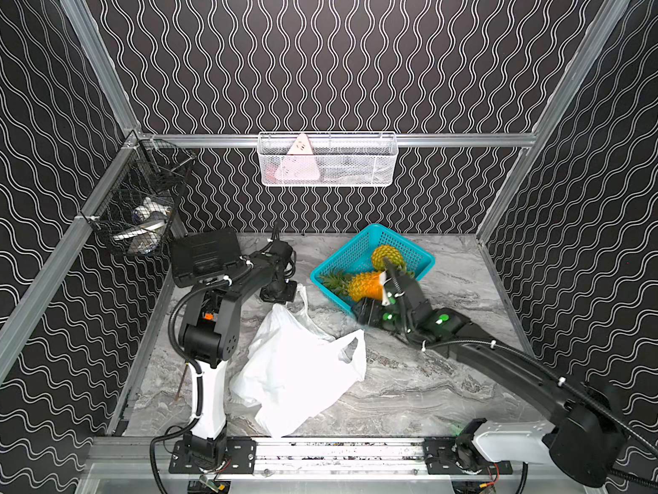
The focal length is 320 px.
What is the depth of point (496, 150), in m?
1.002
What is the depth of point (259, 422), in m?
0.741
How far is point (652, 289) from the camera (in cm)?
62.0
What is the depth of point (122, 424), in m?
0.825
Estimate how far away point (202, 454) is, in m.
0.661
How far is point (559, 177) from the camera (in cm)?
87.6
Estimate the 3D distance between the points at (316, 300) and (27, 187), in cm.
75.2
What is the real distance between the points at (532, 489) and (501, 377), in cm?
42.2
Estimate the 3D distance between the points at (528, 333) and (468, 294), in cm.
20.8
